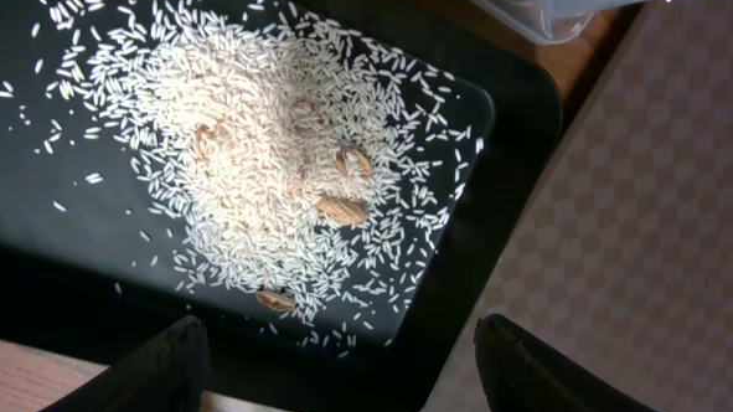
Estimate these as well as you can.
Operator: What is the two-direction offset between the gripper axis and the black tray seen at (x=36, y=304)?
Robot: 13.8 centimetres left, then 5.3 centimetres down.
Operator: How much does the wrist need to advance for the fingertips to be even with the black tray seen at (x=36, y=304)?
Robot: 7.0 centimetres.
